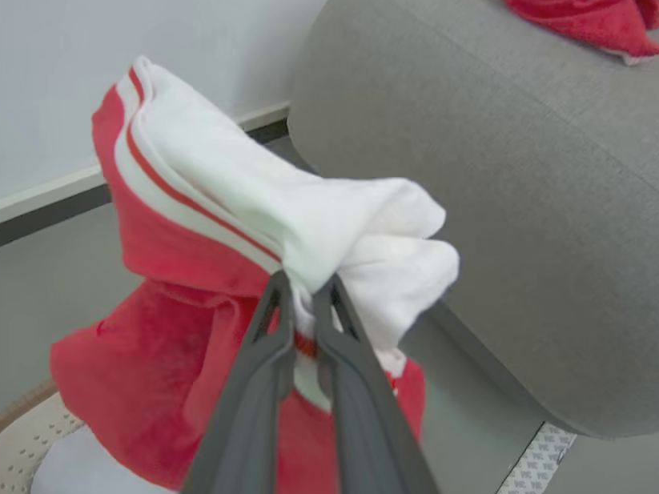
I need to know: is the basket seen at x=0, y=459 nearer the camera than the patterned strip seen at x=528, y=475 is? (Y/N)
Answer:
Y
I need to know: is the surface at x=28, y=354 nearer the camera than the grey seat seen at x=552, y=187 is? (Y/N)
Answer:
N
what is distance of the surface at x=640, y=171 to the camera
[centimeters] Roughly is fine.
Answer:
31 centimeters or so.
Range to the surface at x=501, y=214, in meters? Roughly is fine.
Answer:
Roughly 0.37 meters.
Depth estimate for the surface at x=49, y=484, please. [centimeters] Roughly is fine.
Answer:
31 centimeters or so.
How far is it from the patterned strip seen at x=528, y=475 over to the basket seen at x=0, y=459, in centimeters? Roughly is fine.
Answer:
Approximately 56 centimeters.
